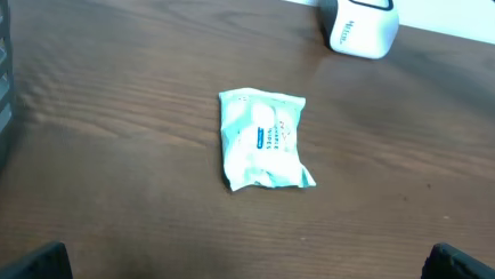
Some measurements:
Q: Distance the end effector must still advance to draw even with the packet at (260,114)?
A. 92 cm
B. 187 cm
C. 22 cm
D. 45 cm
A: C
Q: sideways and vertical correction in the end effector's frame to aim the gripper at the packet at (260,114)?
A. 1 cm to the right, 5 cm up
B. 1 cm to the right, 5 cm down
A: B
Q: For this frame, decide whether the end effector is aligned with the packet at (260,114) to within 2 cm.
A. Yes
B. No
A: B
